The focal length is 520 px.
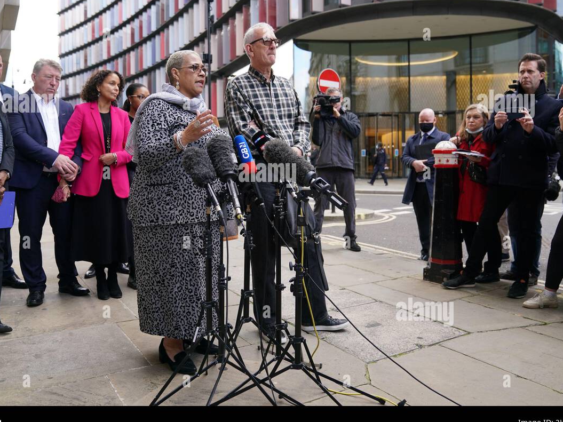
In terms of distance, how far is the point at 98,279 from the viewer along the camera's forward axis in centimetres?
513

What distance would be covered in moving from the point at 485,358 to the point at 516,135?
237 centimetres

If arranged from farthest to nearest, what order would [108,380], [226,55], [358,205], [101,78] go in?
[226,55], [358,205], [101,78], [108,380]

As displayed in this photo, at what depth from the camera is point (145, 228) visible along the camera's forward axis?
3.31 meters

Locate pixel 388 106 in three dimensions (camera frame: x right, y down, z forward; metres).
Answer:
(5.29, -5.20, 25.75)

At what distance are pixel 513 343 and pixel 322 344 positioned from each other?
1.39 metres

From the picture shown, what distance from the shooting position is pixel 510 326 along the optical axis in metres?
4.25

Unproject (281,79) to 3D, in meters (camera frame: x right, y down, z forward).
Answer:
(0.00, -1.07, 4.17)

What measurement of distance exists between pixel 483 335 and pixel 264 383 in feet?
6.65

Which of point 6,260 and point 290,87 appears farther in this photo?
point 6,260

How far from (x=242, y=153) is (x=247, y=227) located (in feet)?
2.71

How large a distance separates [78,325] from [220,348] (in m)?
1.91

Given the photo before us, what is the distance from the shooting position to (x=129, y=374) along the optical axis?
326 centimetres

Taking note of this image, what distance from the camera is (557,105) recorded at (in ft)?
16.0

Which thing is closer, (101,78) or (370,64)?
(101,78)

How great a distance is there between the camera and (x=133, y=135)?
3.45 m

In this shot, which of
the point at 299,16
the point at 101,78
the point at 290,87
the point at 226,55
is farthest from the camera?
the point at 226,55

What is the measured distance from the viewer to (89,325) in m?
4.27

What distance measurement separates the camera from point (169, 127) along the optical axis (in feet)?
10.6

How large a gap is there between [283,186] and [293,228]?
0.27 metres

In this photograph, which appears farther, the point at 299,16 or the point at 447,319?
the point at 299,16

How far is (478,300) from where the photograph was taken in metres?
5.03

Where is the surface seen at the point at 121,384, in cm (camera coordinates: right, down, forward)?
(-96, 104, 310)
